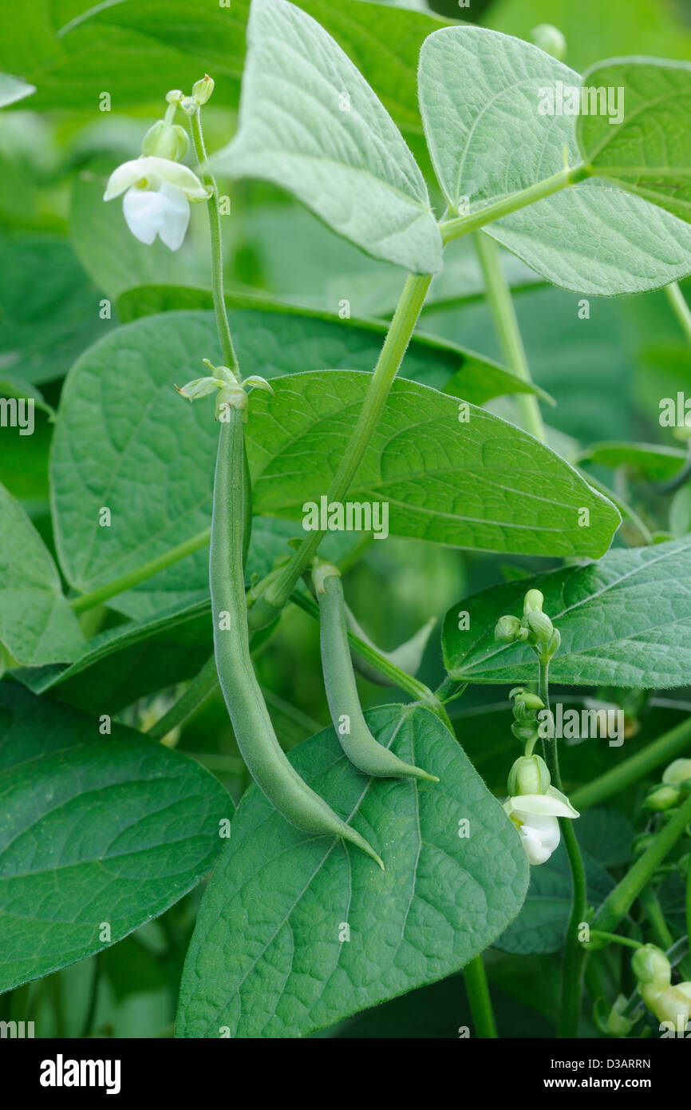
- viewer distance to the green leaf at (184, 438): 41.1 cm
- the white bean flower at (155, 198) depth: 30.4 cm
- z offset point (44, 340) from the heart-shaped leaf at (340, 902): 18.9 cm
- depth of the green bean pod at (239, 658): 31.5 cm
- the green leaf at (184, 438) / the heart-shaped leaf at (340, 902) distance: 15.0 cm
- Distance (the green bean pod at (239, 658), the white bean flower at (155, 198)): 10.0 cm
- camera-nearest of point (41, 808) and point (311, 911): point (311, 911)
